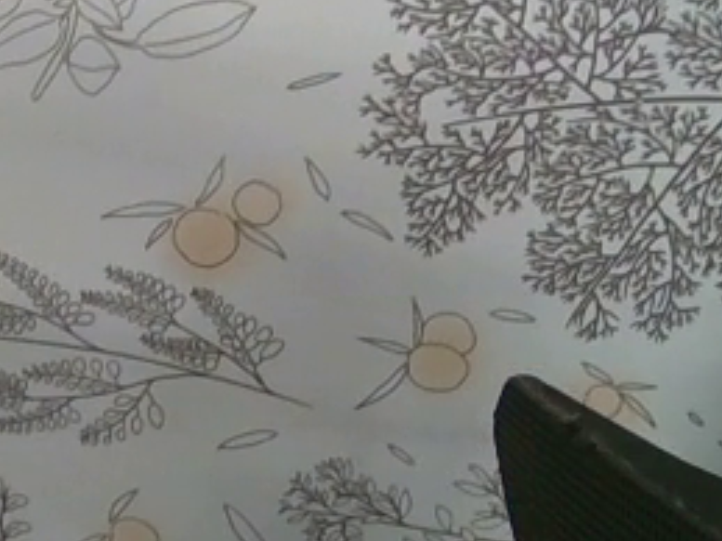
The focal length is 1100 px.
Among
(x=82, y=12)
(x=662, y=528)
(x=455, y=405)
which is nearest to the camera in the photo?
(x=662, y=528)

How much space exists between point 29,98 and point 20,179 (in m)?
0.014

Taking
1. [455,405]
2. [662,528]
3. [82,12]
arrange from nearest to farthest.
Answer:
1. [662,528]
2. [82,12]
3. [455,405]

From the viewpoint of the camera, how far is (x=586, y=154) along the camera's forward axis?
196 millimetres

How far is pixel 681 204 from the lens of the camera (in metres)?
0.199

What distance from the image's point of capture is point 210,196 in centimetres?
19.2

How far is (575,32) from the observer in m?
0.191

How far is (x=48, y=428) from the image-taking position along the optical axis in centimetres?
19.8

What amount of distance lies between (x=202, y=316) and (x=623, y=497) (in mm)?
102

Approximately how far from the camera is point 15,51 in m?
0.183

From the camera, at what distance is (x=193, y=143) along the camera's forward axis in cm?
18.9

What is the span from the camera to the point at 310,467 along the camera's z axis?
0.669 ft

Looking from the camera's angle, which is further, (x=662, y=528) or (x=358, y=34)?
(x=358, y=34)

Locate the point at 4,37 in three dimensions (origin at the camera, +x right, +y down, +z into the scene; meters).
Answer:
(-0.062, -0.040, 0.183)

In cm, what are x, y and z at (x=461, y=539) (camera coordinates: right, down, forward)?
(1.8, 5.0, 20.9)

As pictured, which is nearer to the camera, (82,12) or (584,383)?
(82,12)

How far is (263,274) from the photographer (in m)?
0.195

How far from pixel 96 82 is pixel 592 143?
86 mm

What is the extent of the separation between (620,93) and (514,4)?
24mm

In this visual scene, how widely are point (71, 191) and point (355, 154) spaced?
0.050 metres

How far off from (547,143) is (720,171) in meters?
0.030

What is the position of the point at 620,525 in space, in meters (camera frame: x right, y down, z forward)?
(0.025, 0.025, 0.112)

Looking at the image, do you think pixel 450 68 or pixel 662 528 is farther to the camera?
pixel 450 68
